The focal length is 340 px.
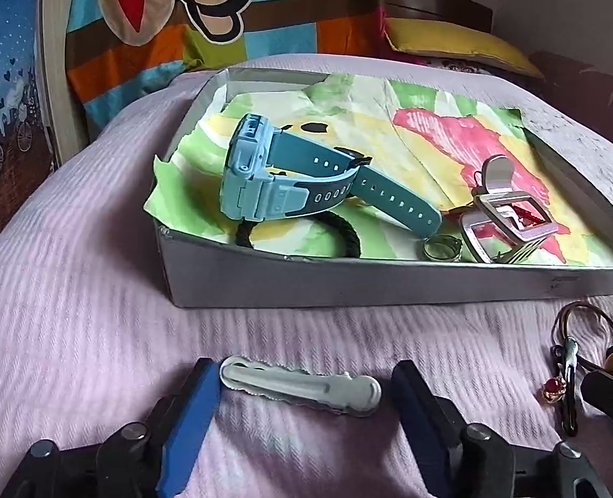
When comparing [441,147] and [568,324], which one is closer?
[568,324]

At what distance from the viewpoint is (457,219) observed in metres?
0.184

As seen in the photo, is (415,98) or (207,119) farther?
(415,98)

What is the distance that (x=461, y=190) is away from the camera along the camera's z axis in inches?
8.84

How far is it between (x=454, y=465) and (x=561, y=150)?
1.487 ft

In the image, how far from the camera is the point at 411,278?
12.1cm

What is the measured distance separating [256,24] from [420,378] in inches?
57.22

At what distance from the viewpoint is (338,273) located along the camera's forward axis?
0.376ft

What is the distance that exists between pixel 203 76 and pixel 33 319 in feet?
3.551

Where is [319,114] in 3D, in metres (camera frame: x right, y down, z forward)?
(0.011, -0.120, 0.284)

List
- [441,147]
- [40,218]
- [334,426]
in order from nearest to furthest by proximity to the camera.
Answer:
[334,426] < [40,218] < [441,147]

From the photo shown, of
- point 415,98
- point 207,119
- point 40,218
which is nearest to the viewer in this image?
point 40,218

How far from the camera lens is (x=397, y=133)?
283 mm

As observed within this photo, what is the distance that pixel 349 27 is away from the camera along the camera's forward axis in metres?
1.169

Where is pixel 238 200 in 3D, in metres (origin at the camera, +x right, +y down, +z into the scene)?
(-0.029, -0.021, 0.141)

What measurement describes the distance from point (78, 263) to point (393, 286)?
0.122 m

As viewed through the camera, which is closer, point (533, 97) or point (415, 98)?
point (415, 98)

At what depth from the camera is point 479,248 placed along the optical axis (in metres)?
0.160

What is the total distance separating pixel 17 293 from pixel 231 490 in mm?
102

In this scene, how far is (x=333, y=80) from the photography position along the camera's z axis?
29.8 cm

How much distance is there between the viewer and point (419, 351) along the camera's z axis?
123 mm

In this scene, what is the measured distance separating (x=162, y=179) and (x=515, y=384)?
173mm

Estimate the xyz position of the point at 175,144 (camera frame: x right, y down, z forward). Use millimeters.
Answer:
(-65, -54, 156)
